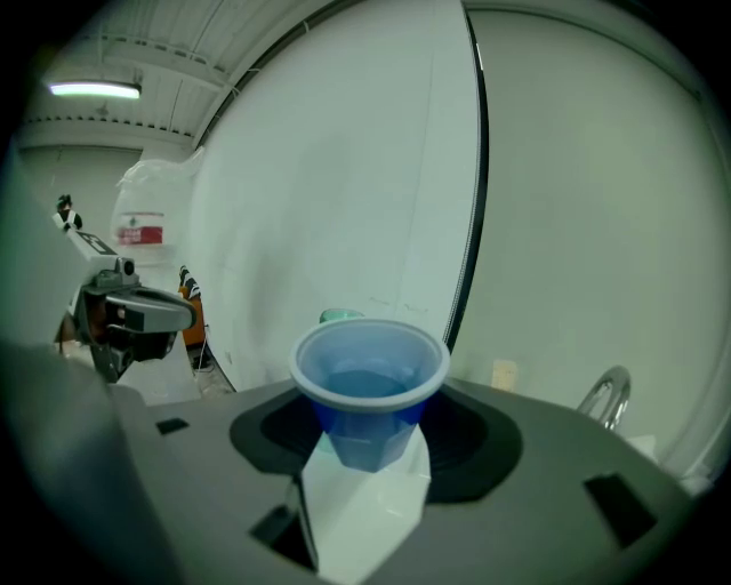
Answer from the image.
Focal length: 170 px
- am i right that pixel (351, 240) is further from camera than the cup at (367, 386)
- yes
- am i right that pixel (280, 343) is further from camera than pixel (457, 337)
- yes
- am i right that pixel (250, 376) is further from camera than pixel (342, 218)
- yes
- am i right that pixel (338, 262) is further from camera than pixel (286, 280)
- no
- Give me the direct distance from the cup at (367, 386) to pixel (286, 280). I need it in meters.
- 0.439 m
